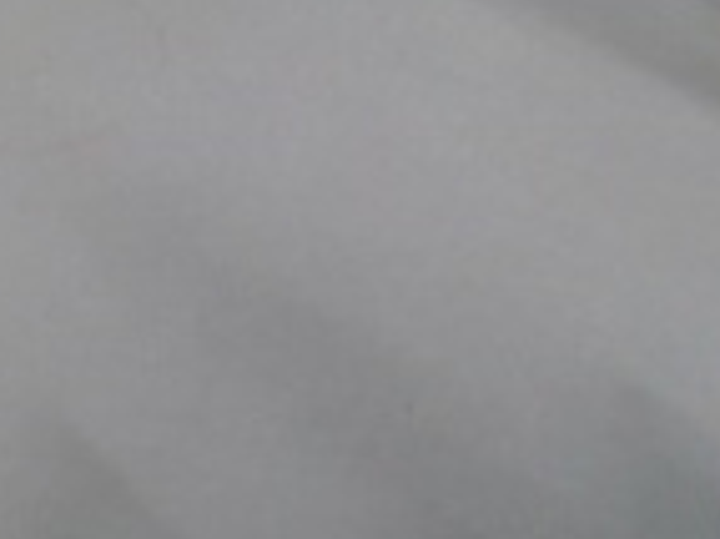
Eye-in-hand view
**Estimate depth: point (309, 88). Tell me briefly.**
I'd estimate 17.0 centimeters.

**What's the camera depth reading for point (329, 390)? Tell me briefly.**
That's 13.6 centimeters.

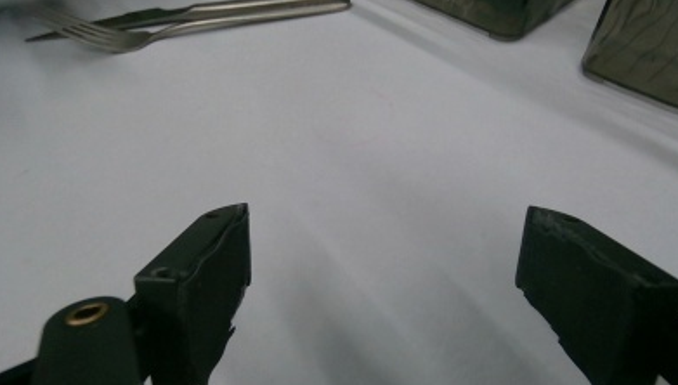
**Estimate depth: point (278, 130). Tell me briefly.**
I'd estimate 17.9 centimeters.

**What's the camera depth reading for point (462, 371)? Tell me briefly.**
That's 10.6 centimeters.

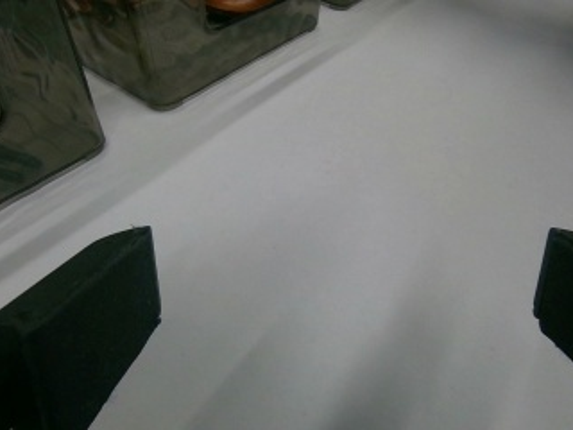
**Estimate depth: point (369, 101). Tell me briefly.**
I'd estimate 23.2 centimeters.

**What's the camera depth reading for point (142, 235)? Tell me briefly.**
That's 8.4 centimeters.

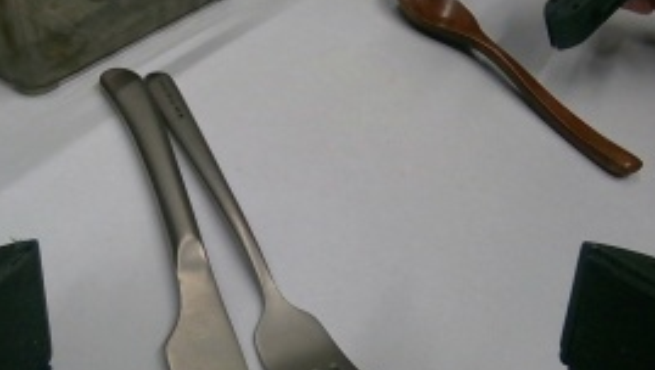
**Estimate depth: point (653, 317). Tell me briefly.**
I'd estimate 7.0 centimeters.

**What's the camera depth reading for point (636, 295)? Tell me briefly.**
That's 7.2 centimeters.

